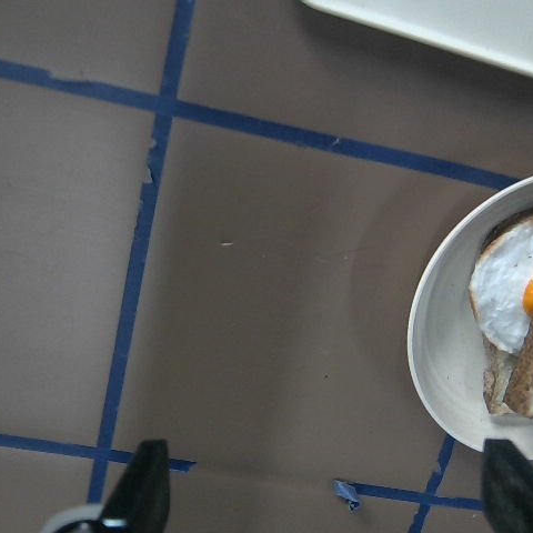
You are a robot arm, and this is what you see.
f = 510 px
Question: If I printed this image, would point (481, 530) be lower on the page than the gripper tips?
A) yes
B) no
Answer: A) yes

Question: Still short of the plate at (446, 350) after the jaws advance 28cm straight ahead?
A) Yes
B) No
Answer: B) No

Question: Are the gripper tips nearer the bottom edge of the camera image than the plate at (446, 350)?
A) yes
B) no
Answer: A) yes

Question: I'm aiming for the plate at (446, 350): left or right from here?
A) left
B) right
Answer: B) right

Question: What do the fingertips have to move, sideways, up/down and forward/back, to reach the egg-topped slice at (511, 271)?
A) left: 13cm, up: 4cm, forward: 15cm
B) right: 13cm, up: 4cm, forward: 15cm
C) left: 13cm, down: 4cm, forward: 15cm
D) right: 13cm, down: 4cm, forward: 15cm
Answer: B) right: 13cm, up: 4cm, forward: 15cm

